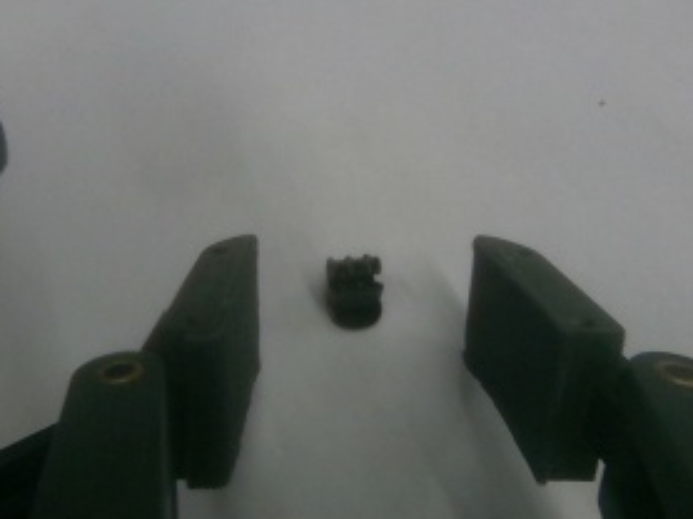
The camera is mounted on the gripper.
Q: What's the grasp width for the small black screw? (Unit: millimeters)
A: roughly 12 millimeters
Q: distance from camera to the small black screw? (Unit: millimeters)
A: roughly 115 millimeters
